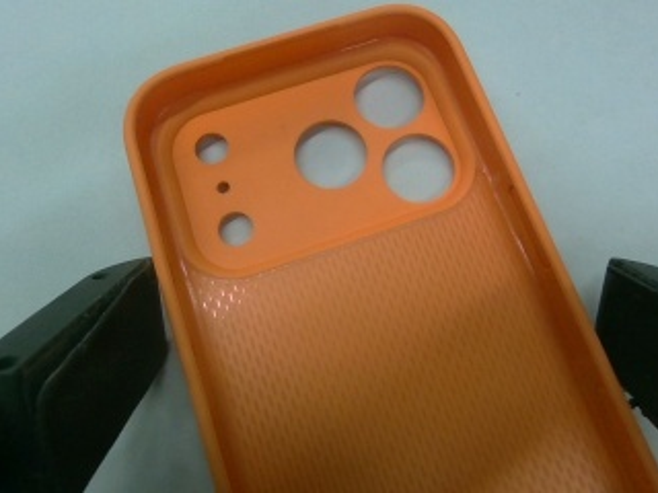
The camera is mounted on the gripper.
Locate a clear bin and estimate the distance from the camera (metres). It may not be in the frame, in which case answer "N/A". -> N/A
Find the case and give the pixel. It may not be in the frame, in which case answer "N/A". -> (391,339)
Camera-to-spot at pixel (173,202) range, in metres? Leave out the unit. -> 0.100
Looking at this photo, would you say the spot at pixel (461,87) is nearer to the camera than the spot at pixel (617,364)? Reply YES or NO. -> NO
